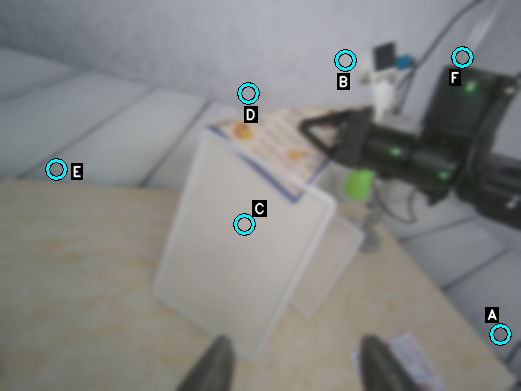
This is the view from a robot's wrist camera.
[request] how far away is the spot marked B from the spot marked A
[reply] 86.7 cm
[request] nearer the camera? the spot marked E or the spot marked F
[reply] the spot marked E
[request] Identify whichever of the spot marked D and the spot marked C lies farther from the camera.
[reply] the spot marked D
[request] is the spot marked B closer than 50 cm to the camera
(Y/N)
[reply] N
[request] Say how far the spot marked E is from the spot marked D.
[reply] 46.5 cm
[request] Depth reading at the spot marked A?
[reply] 57.5 cm
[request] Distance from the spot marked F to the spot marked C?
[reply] 90.3 cm
